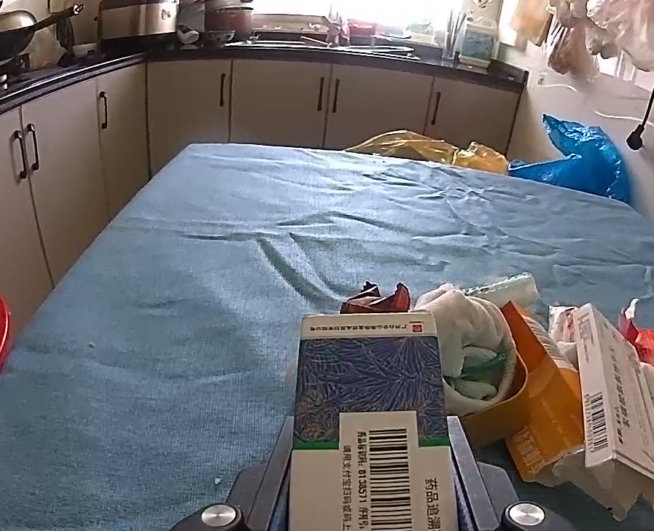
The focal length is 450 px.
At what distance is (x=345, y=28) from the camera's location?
5.969ft

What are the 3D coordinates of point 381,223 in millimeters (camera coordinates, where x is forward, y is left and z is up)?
(434, -53, 42)

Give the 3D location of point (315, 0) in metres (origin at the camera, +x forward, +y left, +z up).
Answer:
(1.898, 0.086, 1.288)

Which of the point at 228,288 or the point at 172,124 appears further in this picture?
the point at 172,124

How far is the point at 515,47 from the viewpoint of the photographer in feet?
5.103

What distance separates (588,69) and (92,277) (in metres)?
1.243

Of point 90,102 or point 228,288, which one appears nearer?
point 228,288

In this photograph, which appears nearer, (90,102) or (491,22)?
(90,102)

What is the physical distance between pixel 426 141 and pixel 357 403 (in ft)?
3.416

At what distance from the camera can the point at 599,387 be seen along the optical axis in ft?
0.582

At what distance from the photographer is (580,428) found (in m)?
0.177

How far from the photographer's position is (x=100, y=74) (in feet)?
4.026

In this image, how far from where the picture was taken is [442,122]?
1.573 meters

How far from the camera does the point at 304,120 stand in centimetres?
161.0

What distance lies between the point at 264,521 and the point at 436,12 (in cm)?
225.6

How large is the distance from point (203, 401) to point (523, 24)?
60.30 inches

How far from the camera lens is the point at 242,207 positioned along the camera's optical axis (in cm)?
43.3
